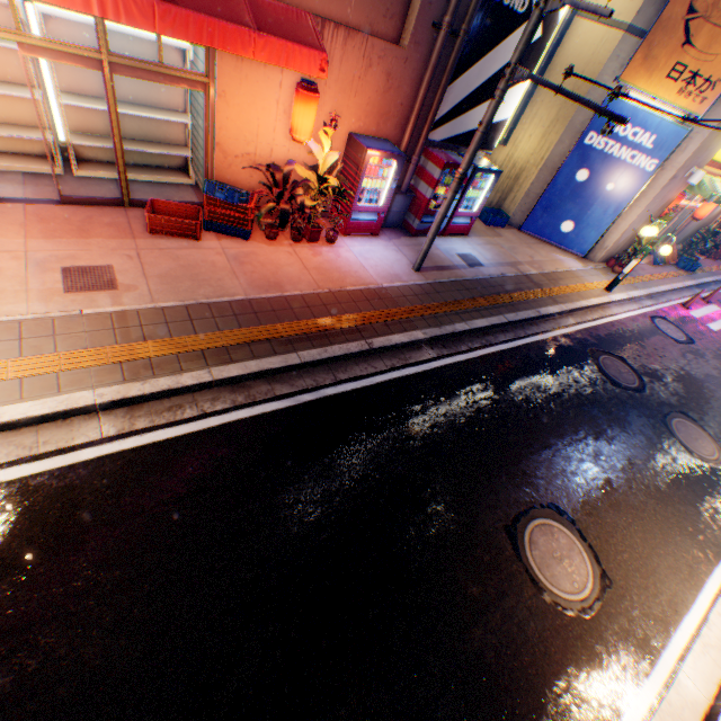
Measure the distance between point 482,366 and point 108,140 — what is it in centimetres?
918

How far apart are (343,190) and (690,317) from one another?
14.1 m

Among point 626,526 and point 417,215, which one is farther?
point 417,215

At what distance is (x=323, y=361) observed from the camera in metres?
6.15

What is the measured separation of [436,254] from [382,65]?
4.43 m

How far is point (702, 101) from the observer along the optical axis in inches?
398

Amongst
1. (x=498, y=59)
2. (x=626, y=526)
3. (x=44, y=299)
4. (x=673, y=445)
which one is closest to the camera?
(x=44, y=299)

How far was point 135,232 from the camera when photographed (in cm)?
682

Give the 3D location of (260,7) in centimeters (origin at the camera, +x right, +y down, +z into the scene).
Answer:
(-157, -556, 568)

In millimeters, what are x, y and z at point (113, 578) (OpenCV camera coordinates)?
(-2411, 2126, 3516)

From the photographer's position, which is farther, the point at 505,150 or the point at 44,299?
the point at 505,150

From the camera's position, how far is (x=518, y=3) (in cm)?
770

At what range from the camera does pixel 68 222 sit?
254 inches

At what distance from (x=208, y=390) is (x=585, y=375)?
325 inches

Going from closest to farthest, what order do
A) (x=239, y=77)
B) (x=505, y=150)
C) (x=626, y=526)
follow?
(x=626, y=526) < (x=239, y=77) < (x=505, y=150)

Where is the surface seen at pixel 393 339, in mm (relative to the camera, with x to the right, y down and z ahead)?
(643, -403, 6977)

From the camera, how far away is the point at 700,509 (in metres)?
6.66

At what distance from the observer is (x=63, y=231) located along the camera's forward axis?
6.25 meters

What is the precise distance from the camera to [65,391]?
14.4 ft

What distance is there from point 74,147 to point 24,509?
7541 millimetres

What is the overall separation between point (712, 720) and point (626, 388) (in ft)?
20.6

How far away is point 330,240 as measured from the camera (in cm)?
860

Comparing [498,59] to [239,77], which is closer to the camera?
[239,77]
